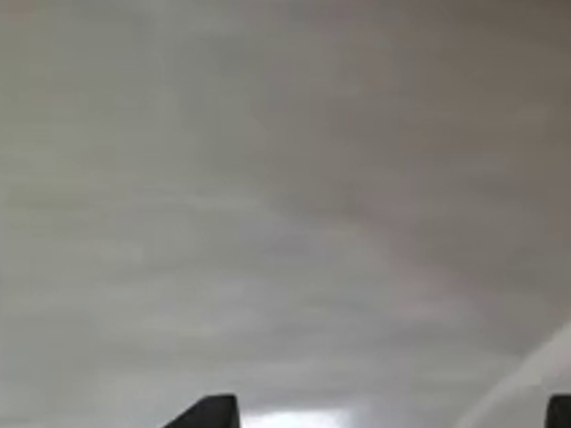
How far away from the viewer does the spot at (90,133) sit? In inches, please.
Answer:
Roughly 9.0 in.
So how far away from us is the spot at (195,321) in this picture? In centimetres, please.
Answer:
Roughly 20.9 cm.
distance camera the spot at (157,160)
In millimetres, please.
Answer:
Roughly 226 mm.
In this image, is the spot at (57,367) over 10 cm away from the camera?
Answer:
Yep.
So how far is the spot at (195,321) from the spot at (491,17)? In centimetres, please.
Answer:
Roughly 12.2 cm.
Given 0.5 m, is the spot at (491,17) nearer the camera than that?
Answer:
Yep.
